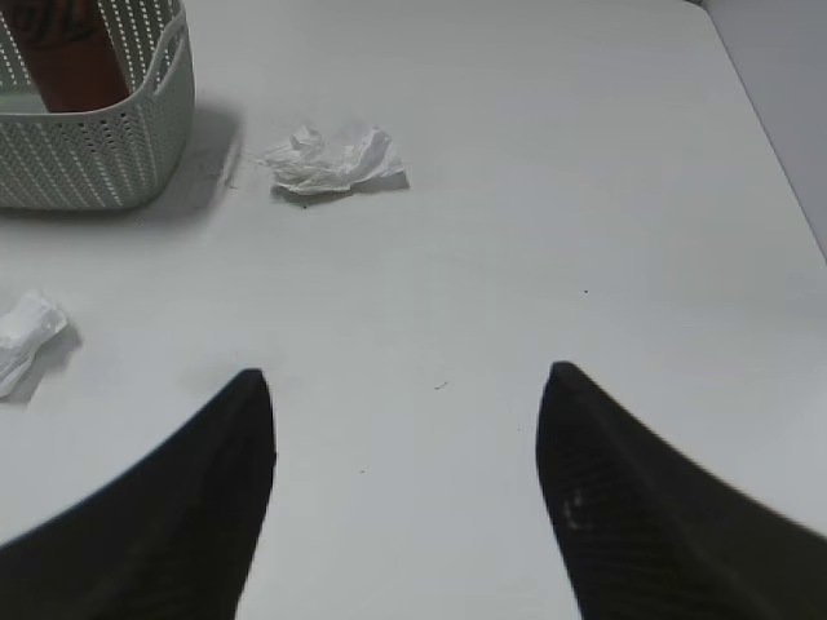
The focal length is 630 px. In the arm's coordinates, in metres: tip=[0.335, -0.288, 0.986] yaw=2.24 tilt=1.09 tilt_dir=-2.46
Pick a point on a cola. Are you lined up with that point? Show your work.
Cola: pixel (71, 51)
Where the gripper would land if it went straight down: below the picture
Offset right in the picture ≈ -0.198 m
Offset up in the picture ≈ 0.292 m
Picture right, in the arm's axes = (cos(yaw), sin(yaw)) = (cos(2.24), sin(2.24)) = (-0.620, 0.784)
Picture up, in the arm's axes = (-sin(yaw), cos(yaw)) = (-0.784, -0.620)
Move = offset right × picture right + offset up × picture up = -0.198 × (-0.620, 0.784) + 0.292 × (-0.784, -0.620) = (-0.106, -0.336) m
Target = tip + move = (0.335, -0.288) + (-0.106, -0.336) = (0.229, -0.624) m
Length of the move = √((-0.106)² + (-0.336)²) = 0.352 m
Lined up (within 0.02 m)? 0.352 ≥ 0.02, so no
